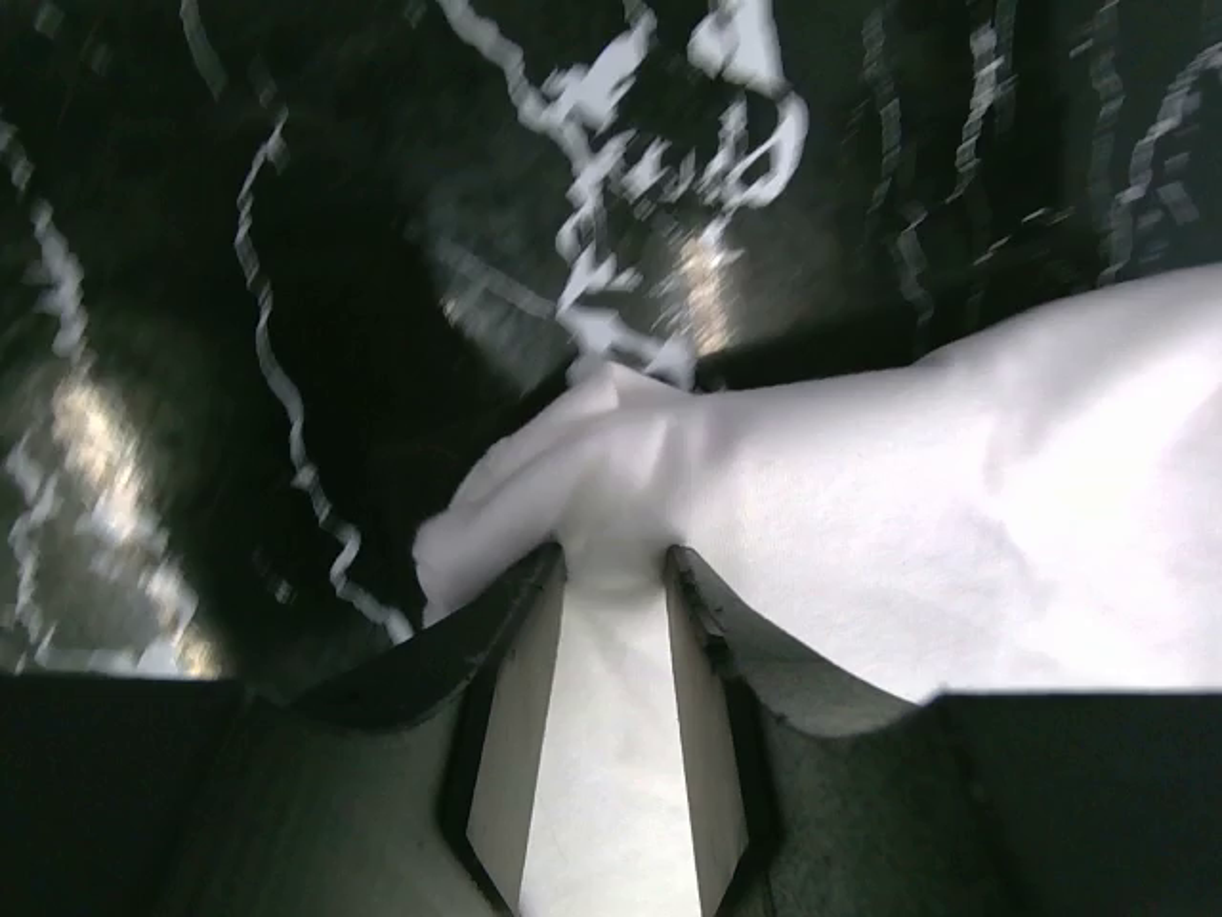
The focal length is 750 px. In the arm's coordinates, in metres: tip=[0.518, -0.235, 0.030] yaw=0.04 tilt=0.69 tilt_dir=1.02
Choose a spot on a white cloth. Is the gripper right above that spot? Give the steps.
White cloth: at (986, 516)
Spot straight below the gripper: (603, 560)
Error right in the image ~ 0.090 m
Error up in the image ~ 0.001 m
Image right, in the arm's axes = (cos(yaw), sin(yaw)) = (cos(0.04), sin(0.04)) = (0.999, 0.040)
Image up, in the arm's axes = (-sin(yaw), cos(yaw)) = (-0.040, 0.999)
Move = error right * image right + error up * image up = 0.090 * (0.999, 0.040) + 0.001 * (-0.040, 0.999) = (0.090, 0.005) m
Goal = tip + move = (0.518, -0.235) + (0.090, 0.005) = (0.608, -0.230) m
Length of the move = sqrt(0.090**2 + 0.005**2) = 0.090 m
Lined up (within 0.02 m)? 0.090 >= 0.02, so no
